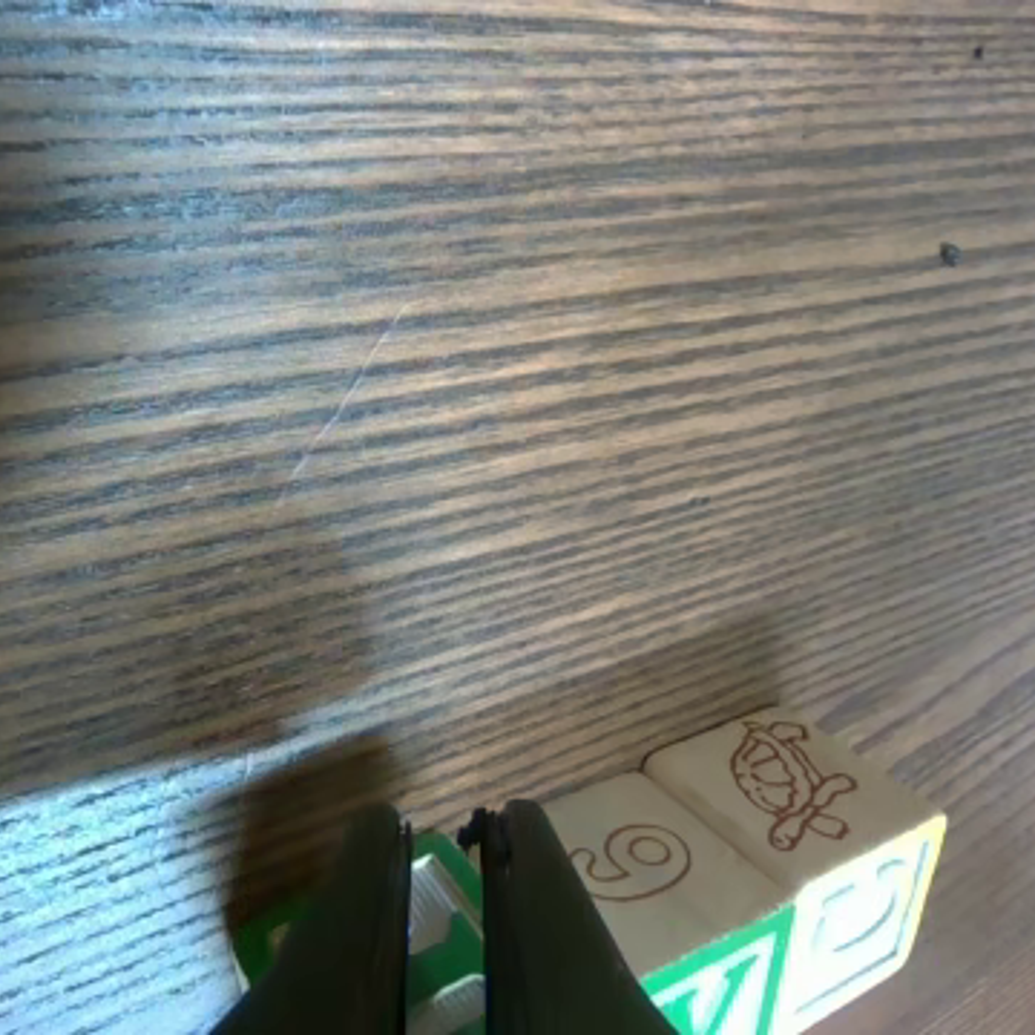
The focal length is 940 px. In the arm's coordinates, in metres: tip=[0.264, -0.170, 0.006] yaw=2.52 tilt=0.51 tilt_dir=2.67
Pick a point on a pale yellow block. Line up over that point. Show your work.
Pale yellow block: pixel (826, 823)
Spot straight below the gripper: (350, 750)
Gap right in the picture ~ 0.058 m
Gap up in the picture ~ -0.017 m
Picture right, in the arm's axes = (cos(yaw), sin(yaw)) = (cos(2.52), sin(2.52)) = (-0.813, 0.582)
Picture up, in the arm's axes = (-sin(yaw), cos(yaw)) = (-0.582, -0.813)
Move = gap right * picture right + gap up * picture up = 0.058 * (-0.813, 0.582) + (-0.017) * (-0.582, -0.813) = (-0.037, 0.048) m
Goal = tip + move = (0.264, -0.170) + (-0.037, 0.048) = (0.227, -0.122) m
Distance to move = sqrt((-0.037)**2 + 0.048**2) = 0.061 m
Lined up to begin with (within 0.02 m)? 0.061 >= 0.02, so no
